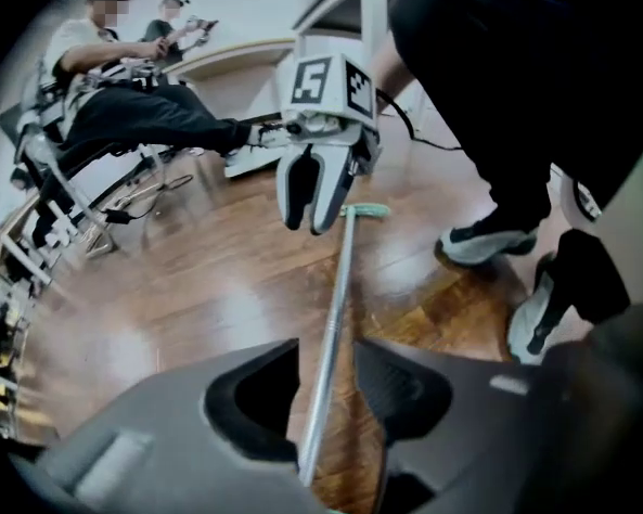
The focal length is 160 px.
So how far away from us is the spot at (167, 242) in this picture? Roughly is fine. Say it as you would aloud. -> Forty centimetres.
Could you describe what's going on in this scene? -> A camera looks out over a pair of grey and black gripper jaws, with a slim silver rod between them that has a green piece at its far end. Beyond it, a white gripper with black-and-white markers hangs above a shiny wooden floor. Someone in dark trousers stands on the right, while a person sits in a chair on the left with another person behind them.
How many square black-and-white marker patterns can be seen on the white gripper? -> Two markers
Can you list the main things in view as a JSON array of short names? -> ["white gripper with black-and-white markers", "grey and black gripper jaws", "silver rod with a green piece at its end", "wooden floor", "seated person", "chair", "shoes", "black cable"]
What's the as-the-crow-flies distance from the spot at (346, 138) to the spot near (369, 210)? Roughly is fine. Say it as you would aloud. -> Twenty-nine centimetres.
